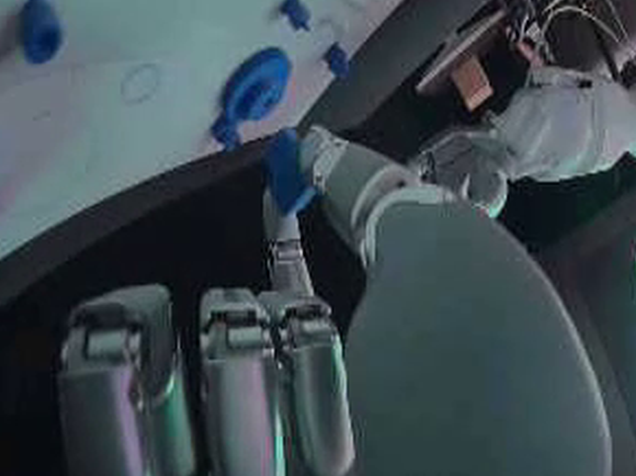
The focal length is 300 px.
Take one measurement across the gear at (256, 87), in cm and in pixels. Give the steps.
True span ≈ 7.7 cm
Edges: (213, 132), (287, 57)
Apparent span = √((287 - 213)² + (132 - 57)²) = 105 px
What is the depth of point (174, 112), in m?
0.163
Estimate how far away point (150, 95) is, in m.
0.132
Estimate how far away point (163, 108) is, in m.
0.151
